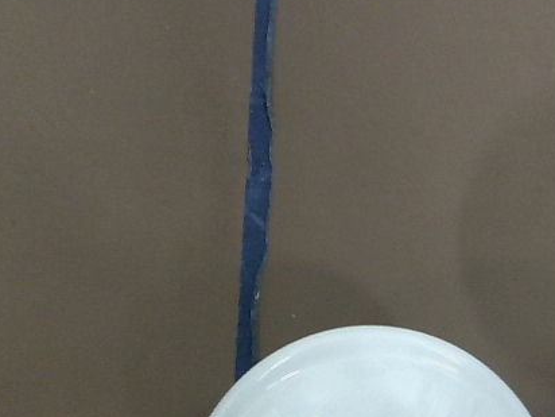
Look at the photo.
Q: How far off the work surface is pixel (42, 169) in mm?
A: 0 mm
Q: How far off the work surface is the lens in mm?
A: 229 mm
